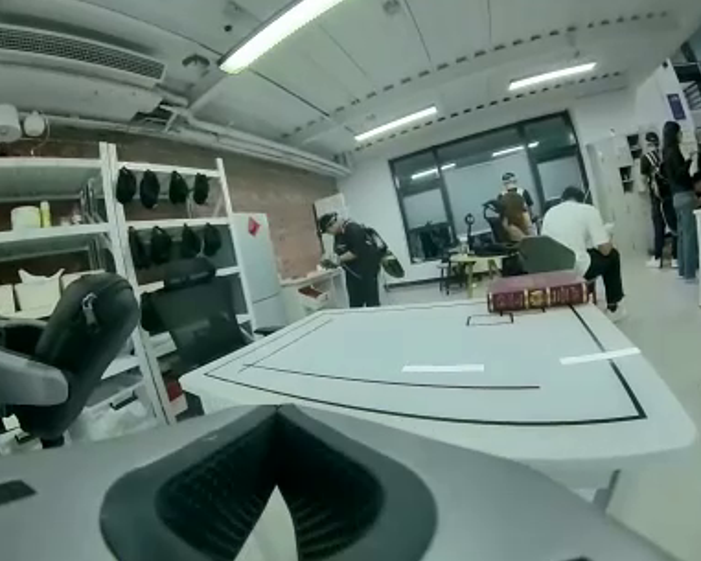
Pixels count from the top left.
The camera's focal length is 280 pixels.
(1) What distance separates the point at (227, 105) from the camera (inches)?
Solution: About 106.3 inches.
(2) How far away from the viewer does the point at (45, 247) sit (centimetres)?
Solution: About 113.3 centimetres.
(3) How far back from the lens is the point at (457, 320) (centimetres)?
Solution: About 65.1 centimetres.
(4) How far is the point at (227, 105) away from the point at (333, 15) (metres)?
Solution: About 1.621 metres.
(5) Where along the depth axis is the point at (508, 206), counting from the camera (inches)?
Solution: About 99.2 inches.
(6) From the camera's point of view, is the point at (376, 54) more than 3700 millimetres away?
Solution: No.
